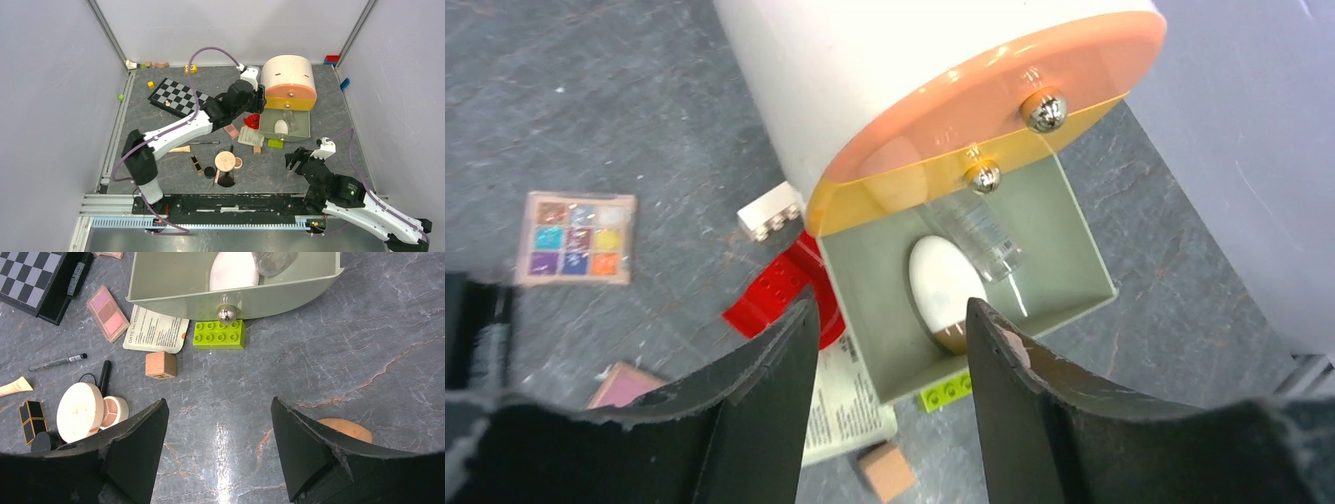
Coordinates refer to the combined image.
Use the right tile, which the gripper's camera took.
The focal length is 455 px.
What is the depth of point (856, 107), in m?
0.188
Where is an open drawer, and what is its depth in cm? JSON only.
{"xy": [1074, 263], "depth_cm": 37.7}
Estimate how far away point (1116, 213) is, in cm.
49.5
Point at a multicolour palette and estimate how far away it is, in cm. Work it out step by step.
Position in the image: (576, 238)
Edge pixels: (573, 281), (577, 195)
Span in pixels = √((577 − 573)² + (281 − 195)²) = 86 px
True span ≈ 6.7 cm
Distance = focal length × true span ÷ span in pixels = 455 × 6.7 ÷ 86 = 35.4 cm
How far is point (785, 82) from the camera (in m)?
0.222
